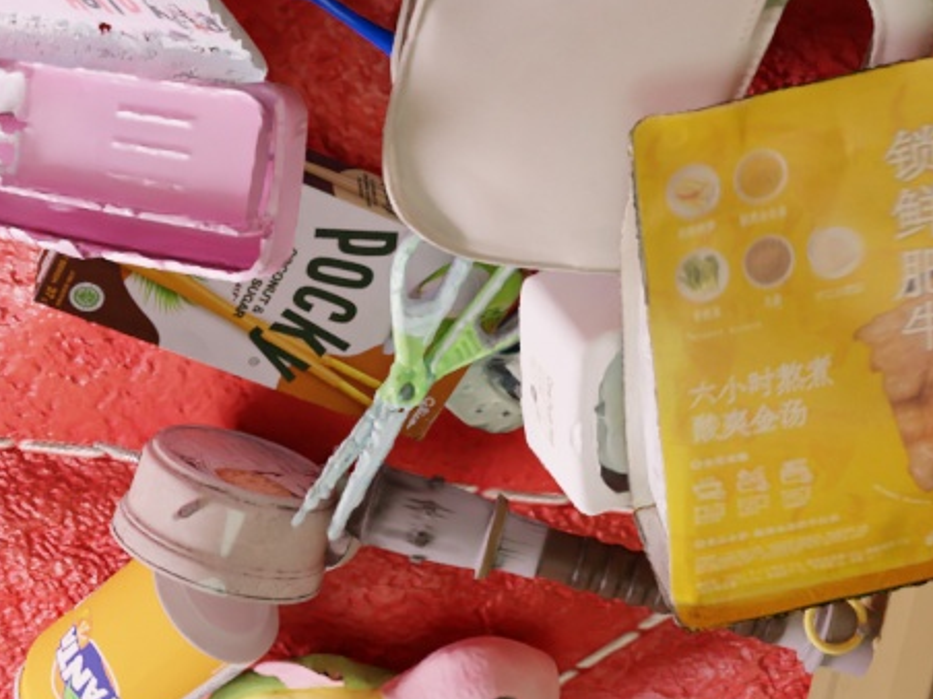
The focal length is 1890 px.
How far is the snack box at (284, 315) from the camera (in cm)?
81.3
